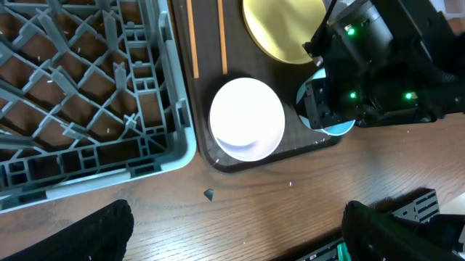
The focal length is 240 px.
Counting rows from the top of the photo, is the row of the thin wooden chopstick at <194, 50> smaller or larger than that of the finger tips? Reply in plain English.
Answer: The row number is smaller for the thin wooden chopstick at <194, 50>.
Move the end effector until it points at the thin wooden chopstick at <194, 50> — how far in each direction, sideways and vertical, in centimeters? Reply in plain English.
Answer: Translate 6.0 cm to the left and 2.5 cm up.
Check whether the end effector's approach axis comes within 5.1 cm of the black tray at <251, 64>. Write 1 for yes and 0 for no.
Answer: 1
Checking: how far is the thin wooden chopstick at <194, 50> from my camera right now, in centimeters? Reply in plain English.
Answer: 35.5 cm or so.
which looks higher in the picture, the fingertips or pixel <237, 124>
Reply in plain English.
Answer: Pixel <237, 124> is higher in the picture.
